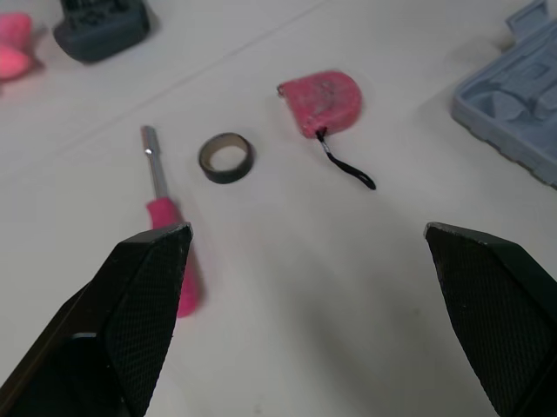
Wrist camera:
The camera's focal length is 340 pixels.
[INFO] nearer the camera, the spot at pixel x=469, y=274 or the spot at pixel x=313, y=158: The spot at pixel x=469, y=274.
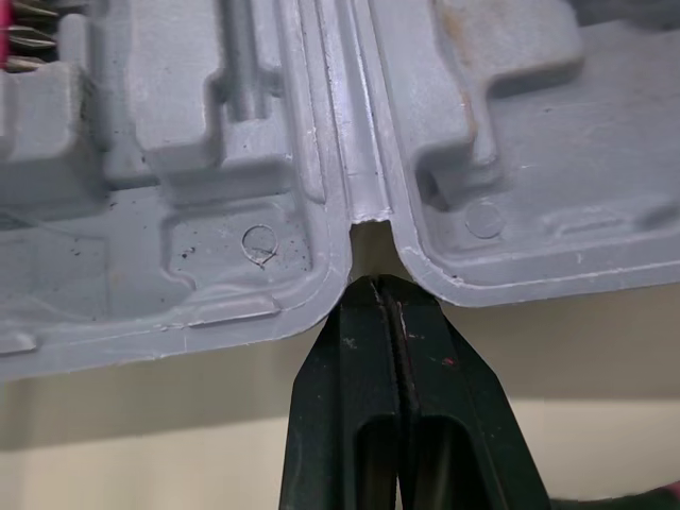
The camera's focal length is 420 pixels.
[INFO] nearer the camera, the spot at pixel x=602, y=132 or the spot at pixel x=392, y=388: The spot at pixel x=392, y=388.
